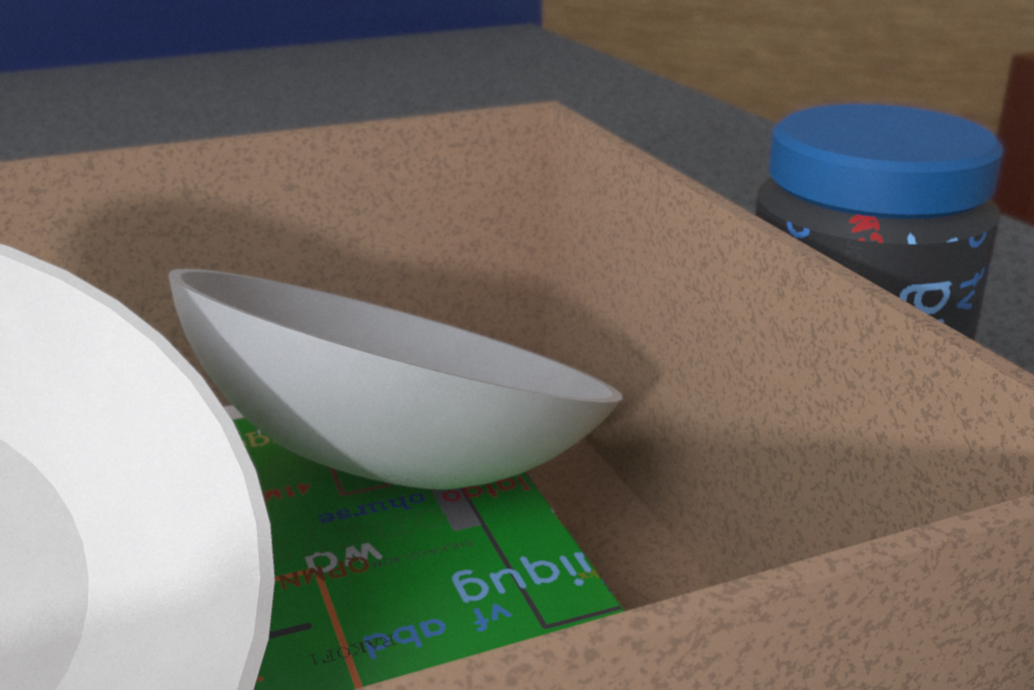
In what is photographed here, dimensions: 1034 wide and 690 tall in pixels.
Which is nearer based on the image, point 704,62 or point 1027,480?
point 1027,480

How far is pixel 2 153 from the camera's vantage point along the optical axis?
2.454ft

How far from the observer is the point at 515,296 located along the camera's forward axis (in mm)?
426

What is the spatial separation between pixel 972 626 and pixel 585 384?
172 mm

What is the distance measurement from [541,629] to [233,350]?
0.101m

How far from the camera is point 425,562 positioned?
0.298 meters

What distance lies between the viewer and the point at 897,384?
24.9 centimetres

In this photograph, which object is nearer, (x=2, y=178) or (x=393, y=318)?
(x=2, y=178)

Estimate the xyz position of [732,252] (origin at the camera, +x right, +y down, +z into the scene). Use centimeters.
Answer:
(5.8, -2.5, 30.3)

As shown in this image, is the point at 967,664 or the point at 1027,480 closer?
the point at 967,664

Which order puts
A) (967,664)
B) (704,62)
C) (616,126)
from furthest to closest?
(704,62) > (616,126) > (967,664)

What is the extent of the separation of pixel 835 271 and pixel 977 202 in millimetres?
53

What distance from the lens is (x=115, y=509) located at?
0.239 meters

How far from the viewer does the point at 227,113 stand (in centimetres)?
83.6

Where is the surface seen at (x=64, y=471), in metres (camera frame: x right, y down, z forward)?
(-0.097, 0.027, 0.241)

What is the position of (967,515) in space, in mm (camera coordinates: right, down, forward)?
(71, 27, 178)

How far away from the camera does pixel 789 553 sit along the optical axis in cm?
30.3

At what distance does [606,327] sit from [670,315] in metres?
0.047

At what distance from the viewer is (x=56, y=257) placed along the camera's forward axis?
35.3 cm

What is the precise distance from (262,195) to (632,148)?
122mm

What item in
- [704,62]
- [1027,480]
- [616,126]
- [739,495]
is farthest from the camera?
[704,62]

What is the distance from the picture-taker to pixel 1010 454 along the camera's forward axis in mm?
221

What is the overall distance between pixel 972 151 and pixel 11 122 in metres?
0.723
